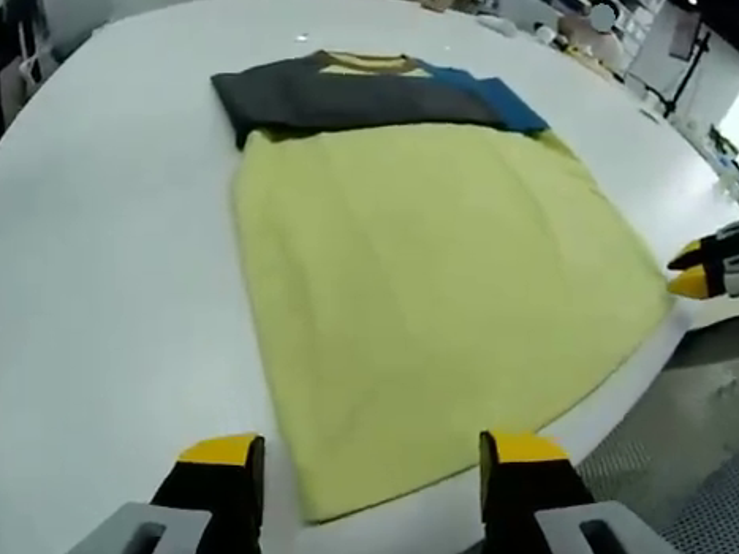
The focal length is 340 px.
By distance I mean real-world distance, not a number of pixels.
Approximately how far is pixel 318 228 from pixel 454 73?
1.157 feet

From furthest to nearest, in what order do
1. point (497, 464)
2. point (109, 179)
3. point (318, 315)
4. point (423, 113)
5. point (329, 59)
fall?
point (329, 59)
point (423, 113)
point (109, 179)
point (318, 315)
point (497, 464)

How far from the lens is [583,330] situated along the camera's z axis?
0.18m

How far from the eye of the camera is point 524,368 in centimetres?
16.3

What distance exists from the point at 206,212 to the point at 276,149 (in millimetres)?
72

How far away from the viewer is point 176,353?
136mm

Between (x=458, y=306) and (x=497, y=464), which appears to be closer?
(x=497, y=464)

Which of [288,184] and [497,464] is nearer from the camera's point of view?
[497,464]

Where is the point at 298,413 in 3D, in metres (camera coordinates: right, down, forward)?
(-0.031, 0.058, 0.132)

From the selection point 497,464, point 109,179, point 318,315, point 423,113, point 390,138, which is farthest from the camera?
point 423,113

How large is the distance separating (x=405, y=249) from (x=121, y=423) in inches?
6.98

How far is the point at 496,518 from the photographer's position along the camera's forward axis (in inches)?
2.68

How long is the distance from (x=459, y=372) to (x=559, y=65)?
1047 mm

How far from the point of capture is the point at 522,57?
0.64 meters

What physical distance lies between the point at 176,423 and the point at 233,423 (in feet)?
0.09

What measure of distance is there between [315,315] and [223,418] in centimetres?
6.5

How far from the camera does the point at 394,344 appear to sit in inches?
6.25

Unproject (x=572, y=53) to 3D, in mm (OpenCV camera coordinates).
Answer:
(865, -983, 1016)

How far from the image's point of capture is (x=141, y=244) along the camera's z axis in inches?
6.47

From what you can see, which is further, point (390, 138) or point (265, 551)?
point (390, 138)

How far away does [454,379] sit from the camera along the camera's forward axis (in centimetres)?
15.3

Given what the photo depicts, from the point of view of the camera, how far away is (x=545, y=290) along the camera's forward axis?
0.647 ft

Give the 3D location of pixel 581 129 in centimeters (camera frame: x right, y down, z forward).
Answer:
(32.9, -23.5, 41.2)
